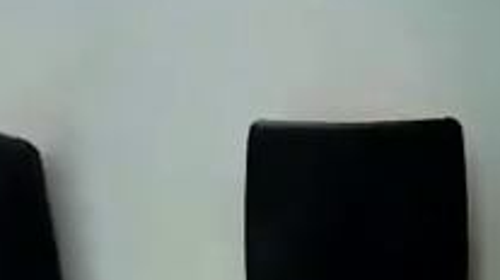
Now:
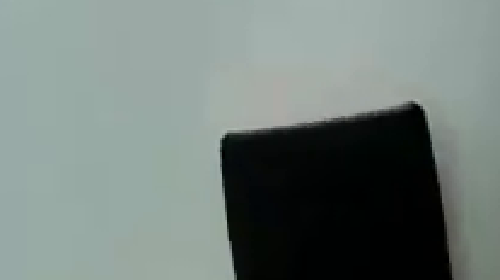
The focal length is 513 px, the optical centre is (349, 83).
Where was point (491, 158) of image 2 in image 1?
[112, 172]
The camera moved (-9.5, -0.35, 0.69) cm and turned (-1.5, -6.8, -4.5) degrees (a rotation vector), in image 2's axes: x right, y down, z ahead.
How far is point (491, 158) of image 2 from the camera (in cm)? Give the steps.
In image 1: (112, 172)
Lens distortion: too large to triangulate
Estimated depth ≈ 14.0 cm
